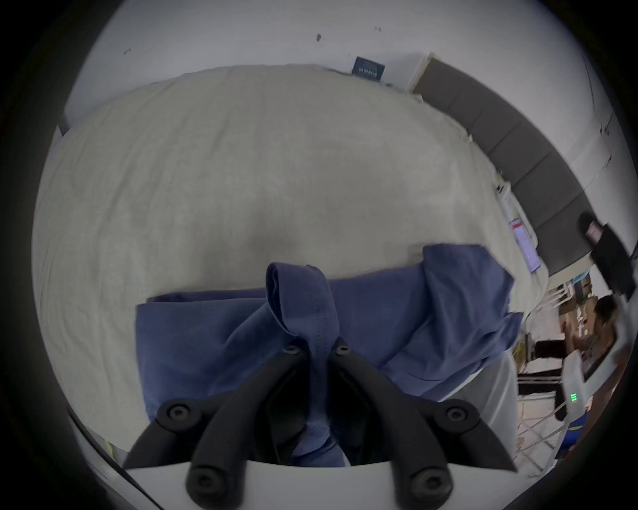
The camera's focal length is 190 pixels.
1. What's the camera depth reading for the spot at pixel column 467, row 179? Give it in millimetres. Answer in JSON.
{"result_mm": 345}
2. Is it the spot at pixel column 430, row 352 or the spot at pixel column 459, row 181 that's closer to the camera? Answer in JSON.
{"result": "spot at pixel column 430, row 352"}
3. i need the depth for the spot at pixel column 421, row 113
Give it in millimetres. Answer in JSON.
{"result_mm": 486}
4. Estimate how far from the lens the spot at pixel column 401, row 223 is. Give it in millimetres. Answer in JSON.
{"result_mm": 225}
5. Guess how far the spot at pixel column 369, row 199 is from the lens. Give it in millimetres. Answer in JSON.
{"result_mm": 227}
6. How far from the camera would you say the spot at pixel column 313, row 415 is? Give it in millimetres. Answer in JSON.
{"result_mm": 77}
